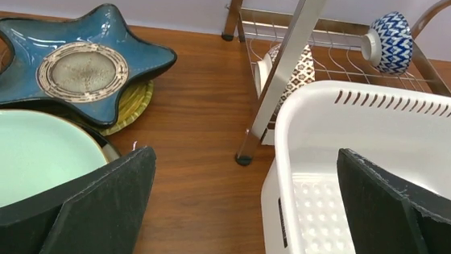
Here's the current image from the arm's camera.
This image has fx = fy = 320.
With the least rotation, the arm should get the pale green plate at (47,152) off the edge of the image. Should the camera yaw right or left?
right
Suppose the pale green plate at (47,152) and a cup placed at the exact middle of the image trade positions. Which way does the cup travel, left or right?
left
